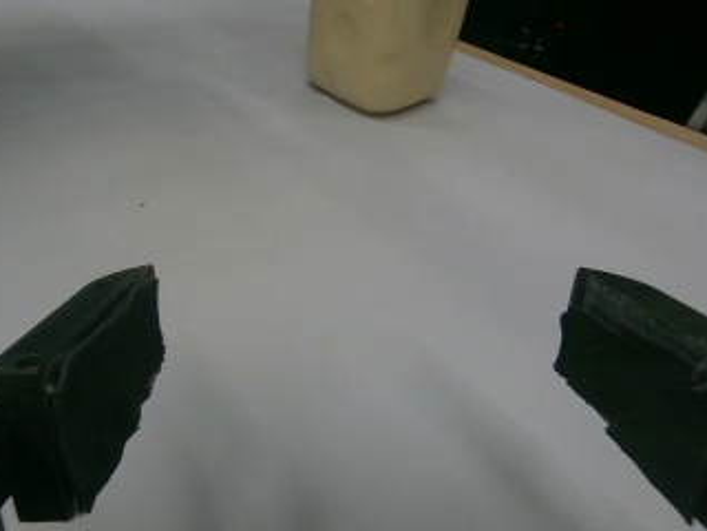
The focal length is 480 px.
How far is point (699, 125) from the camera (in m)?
1.402
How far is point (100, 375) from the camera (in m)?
0.071
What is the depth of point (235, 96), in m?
0.335
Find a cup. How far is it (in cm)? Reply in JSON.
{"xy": [381, 51], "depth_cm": 29.8}
